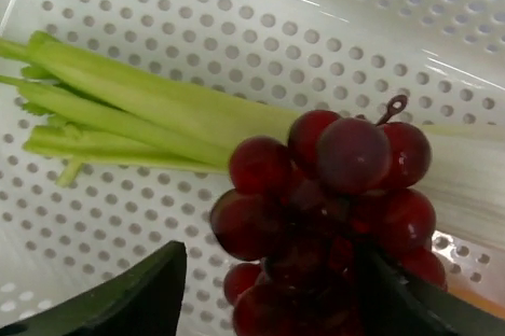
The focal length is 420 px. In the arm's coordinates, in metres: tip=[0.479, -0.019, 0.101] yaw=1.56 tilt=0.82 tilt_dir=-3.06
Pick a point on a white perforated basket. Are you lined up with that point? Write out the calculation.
White perforated basket: pixel (497, 27)
Spot straight below the gripper: (269, 249)
Offset right in the image ≈ 0.092 m
Offset up in the image ≈ 0.090 m
Image right, in the arm's axes = (cos(yaw), sin(yaw)) = (cos(1.56), sin(1.56)) = (0.011, 1.000)
Image up, in the arm's axes = (-sin(yaw), cos(yaw)) = (-1.000, 0.011)
Move = offset right · image right + offset up · image up = 0.092 · (0.011, 1.000) + 0.090 · (-1.000, 0.011) = (-0.089, 0.093) m
New position = tip + move = (0.479, -0.019) + (-0.089, 0.093) = (0.390, 0.074) m
Length of the move = √((-0.089)² + 0.093²) = 0.129 m
Lined up (within 0.02 m)? 0.129 ≥ 0.02, so no
